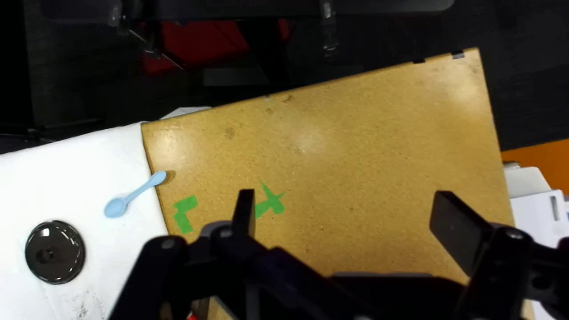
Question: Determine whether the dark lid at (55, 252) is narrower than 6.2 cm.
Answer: No

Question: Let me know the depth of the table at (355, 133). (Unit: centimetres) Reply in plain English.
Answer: 55.3 cm.

